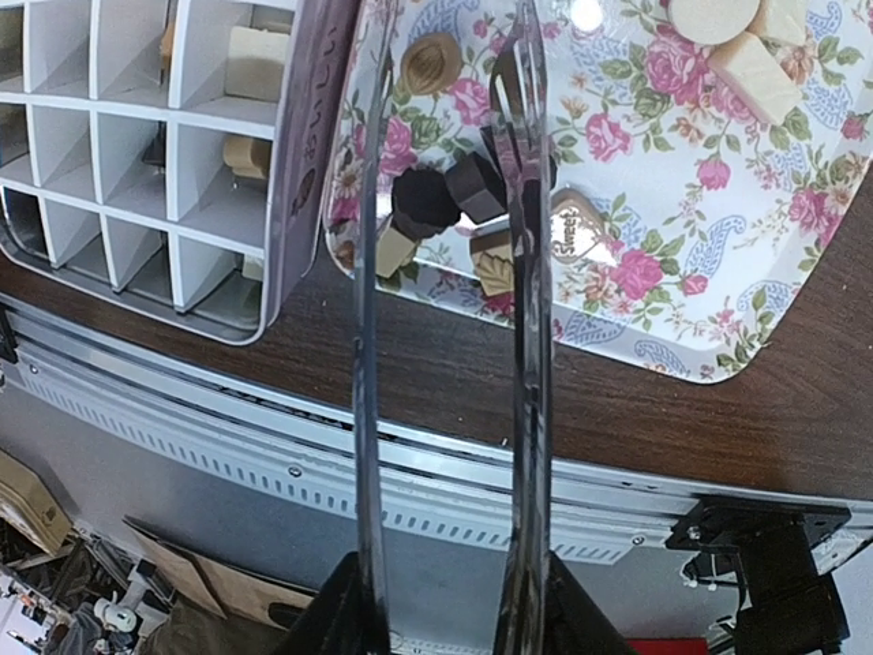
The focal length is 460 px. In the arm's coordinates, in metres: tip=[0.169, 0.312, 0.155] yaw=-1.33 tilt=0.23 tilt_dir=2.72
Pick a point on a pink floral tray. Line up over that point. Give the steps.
Pink floral tray: at (723, 205)
Spot straight below the gripper: (489, 291)
Offset right in the image ≈ 0.100 m
Offset up in the image ≈ 0.041 m
Image right, in the arm's axes = (cos(yaw), sin(yaw)) = (cos(-1.33), sin(-1.33)) = (0.238, -0.971)
Image up, in the arm's axes = (-sin(yaw), cos(yaw)) = (0.971, 0.238)
Move = offset right × image right + offset up × image up = 0.100 × (0.238, -0.971) + 0.041 × (0.971, 0.238) = (0.064, -0.087) m
Target = tip + move = (0.169, 0.312) + (0.064, -0.087) = (0.233, 0.225) m
Length of the move = √(0.064² + (-0.087)²) = 0.108 m
Lined up before the move (within 0.02 m)? 0.108 ≥ 0.02, so no
